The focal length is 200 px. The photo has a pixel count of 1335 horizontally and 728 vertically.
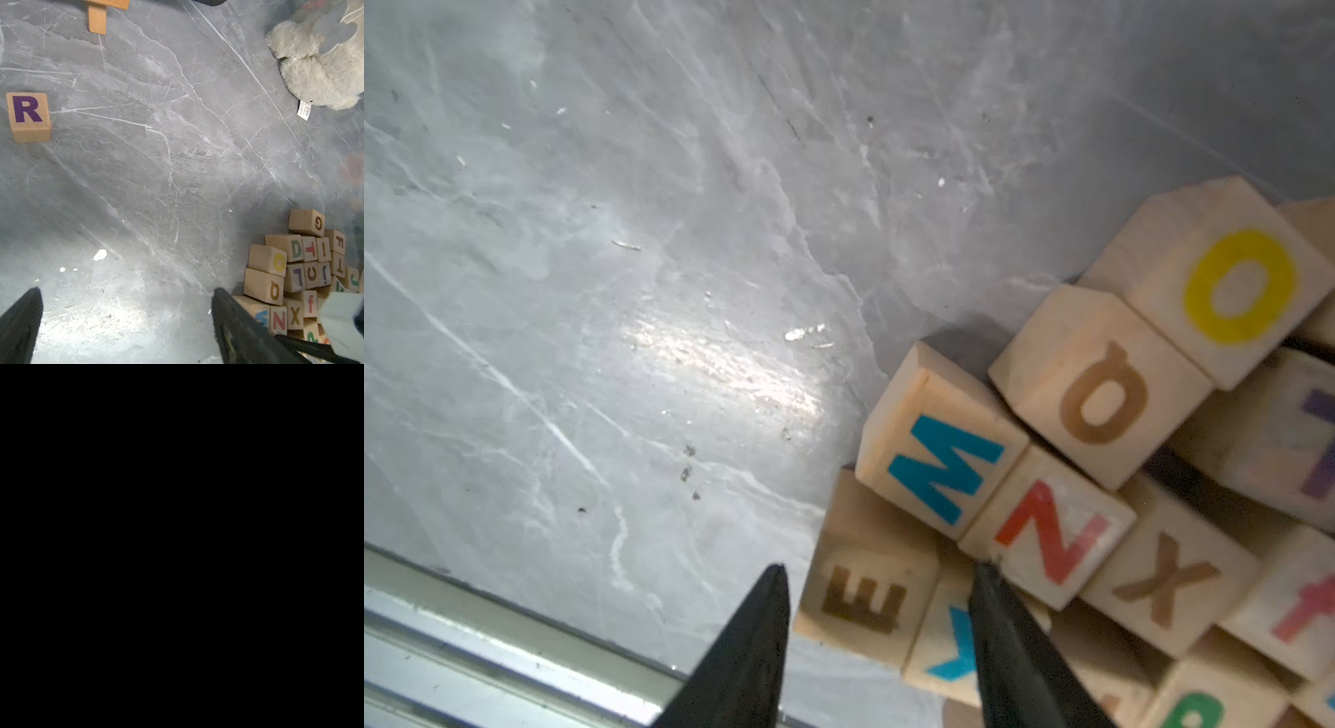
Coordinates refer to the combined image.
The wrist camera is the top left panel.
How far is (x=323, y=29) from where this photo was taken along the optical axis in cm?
32.6

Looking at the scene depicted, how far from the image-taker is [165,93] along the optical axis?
0.825ft

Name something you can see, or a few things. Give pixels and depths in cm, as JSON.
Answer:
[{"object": "toy", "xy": [322, 69], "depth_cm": 36.6}]

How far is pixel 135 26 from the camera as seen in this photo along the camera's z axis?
239mm

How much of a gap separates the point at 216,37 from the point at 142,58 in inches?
5.38

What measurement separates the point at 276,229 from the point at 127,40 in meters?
0.310

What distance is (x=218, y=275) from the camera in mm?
262

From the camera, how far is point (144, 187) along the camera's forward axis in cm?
21.9

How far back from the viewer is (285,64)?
1.272 feet

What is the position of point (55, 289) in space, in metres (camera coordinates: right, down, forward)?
(-0.108, 0.088, 0.155)

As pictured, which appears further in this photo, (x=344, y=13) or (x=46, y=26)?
(x=344, y=13)

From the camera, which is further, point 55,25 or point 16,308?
point 55,25

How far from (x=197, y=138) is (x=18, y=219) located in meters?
0.215

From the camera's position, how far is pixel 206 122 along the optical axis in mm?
285

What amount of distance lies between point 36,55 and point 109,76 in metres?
0.073

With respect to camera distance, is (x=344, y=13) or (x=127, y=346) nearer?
(x=127, y=346)

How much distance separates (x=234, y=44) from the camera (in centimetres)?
34.1

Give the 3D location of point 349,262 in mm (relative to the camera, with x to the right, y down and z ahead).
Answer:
(280, 131, 439)
